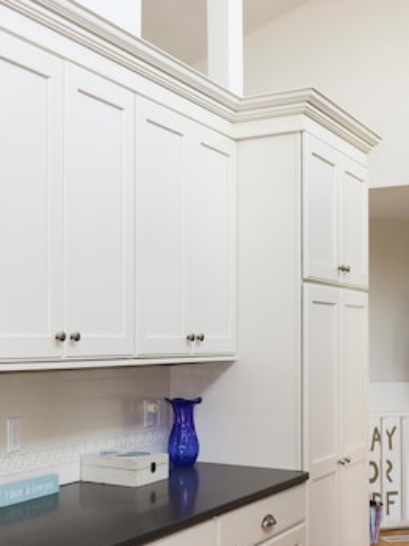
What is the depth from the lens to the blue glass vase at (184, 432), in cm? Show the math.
Opposite edges: (184, 398), (185, 467)
Actual size across the view ≈ 28.9 cm
Size in pixels = √((185 − 184)² + (467 − 398)²) = 69 px
Focal length ≈ 800 px
Distance from the camera = focal length × actual size ÷ size in pixels = 800 × 28.9 ÷ 69 = 335.1 cm
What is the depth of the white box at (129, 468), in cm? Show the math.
Opposite edges: (80, 468), (168, 468)
Actual size across the view ≈ 32.5 cm
Size in pixels = 168 − 80 = 88 px
Distance from the camera = focal length × actual size ÷ size in pixels = 800 × 32.5 ÷ 88 = 295.5 cm
